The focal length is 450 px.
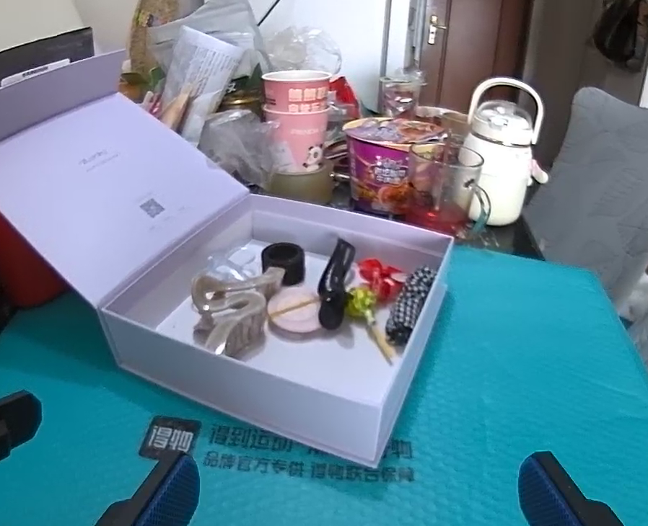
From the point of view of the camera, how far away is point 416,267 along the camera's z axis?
0.430 m

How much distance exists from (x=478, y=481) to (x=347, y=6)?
3.403 feet

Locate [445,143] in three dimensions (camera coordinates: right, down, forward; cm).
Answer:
(14.8, -15.2, 52.8)

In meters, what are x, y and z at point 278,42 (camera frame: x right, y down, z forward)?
(-0.090, -0.415, 0.756)

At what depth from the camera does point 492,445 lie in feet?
0.886

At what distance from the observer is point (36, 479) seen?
235 millimetres

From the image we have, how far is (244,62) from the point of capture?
0.633 metres

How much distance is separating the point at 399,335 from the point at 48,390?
0.971 feet

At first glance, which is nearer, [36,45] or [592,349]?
[592,349]

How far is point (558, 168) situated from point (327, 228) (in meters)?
0.681

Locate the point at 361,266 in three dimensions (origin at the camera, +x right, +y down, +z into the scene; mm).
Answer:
(34, 3, 397)

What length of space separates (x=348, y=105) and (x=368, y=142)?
11.57 inches

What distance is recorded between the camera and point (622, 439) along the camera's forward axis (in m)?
0.261

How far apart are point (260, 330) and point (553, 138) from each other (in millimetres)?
3275

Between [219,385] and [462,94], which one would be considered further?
[462,94]

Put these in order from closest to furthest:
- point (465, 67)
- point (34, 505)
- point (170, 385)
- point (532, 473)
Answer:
point (532, 473) → point (34, 505) → point (170, 385) → point (465, 67)

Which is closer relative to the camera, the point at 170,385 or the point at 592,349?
the point at 170,385

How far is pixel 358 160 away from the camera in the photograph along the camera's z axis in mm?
567

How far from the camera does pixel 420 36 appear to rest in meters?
3.449

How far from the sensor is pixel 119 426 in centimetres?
28.1

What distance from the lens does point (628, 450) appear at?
9.90 inches

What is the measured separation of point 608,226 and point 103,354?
0.761 meters

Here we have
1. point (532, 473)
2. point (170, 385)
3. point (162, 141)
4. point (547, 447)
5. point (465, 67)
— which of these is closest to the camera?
point (532, 473)
